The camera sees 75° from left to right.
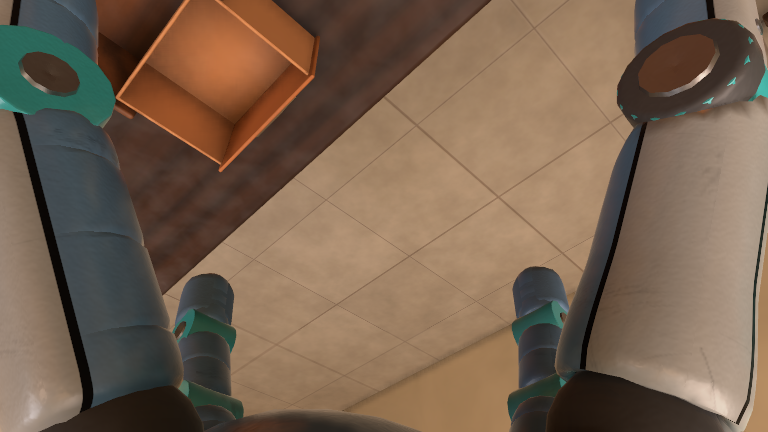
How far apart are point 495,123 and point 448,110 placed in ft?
0.509

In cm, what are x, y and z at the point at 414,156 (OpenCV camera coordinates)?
(9.7, -19.0, 161.0)

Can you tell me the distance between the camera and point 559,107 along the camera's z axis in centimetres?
150.0

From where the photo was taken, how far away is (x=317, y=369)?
2.499 m

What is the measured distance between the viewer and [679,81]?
2.26 inches

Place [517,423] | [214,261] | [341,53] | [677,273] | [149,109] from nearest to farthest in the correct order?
1. [677,273]
2. [517,423]
3. [149,109]
4. [341,53]
5. [214,261]

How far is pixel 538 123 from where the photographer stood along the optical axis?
5.043ft

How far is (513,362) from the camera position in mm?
2160

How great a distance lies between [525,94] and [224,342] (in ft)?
4.783

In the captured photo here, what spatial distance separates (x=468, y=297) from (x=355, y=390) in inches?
36.66

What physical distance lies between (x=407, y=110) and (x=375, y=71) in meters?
0.962

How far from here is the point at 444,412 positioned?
7.512ft

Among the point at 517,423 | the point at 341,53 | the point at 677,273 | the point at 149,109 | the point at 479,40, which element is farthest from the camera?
the point at 479,40

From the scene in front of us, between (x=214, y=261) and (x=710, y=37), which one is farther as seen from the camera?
(x=214, y=261)

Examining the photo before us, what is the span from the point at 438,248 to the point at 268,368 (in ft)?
3.759

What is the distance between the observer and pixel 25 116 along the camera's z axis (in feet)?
0.173

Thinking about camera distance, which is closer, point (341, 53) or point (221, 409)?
point (221, 409)

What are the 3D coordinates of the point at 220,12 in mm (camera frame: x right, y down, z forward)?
(-158, -196, 487)

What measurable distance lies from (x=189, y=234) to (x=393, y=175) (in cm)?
101.2

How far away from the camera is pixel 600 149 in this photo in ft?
5.288

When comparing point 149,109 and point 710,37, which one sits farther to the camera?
point 149,109

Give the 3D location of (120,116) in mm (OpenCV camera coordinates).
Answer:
(-301, -114, 575)

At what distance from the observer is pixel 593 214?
181.1cm
